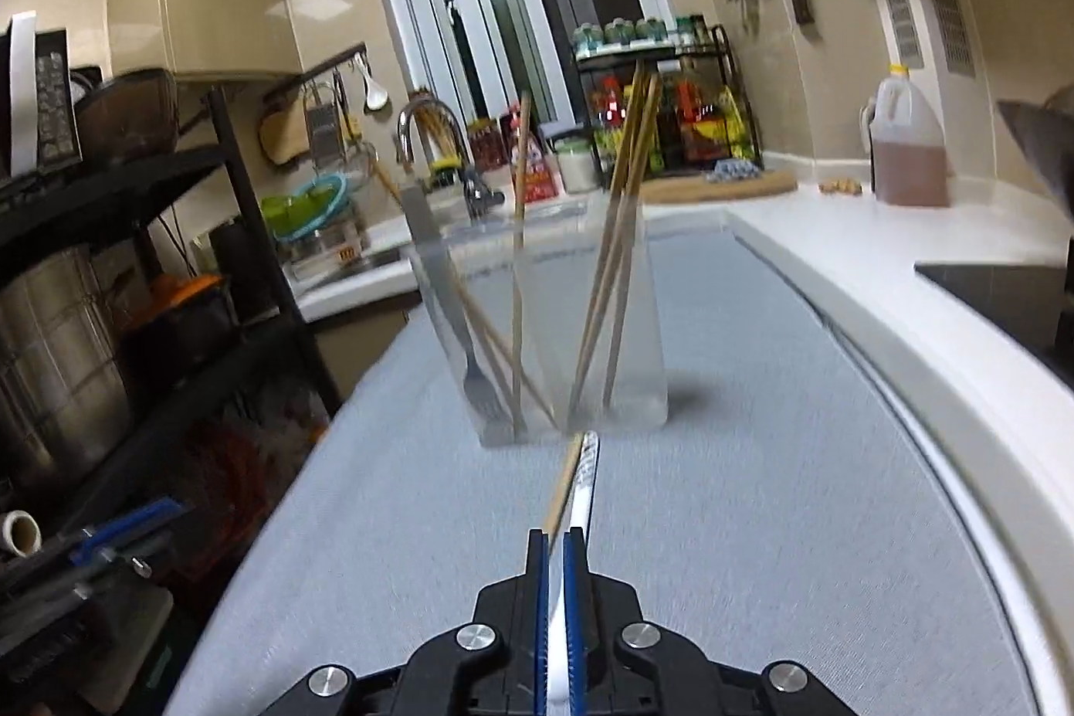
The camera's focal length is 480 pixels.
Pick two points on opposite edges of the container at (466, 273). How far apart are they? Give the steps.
Actual size ~ 14.1 cm
Edge pixels: (446, 355), (655, 305)
Size in the image = sqrt((655 - 446)**2 + (355 - 305)**2) = 215 px
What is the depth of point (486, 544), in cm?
26.6
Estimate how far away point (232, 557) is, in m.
0.650
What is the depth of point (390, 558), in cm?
27.2
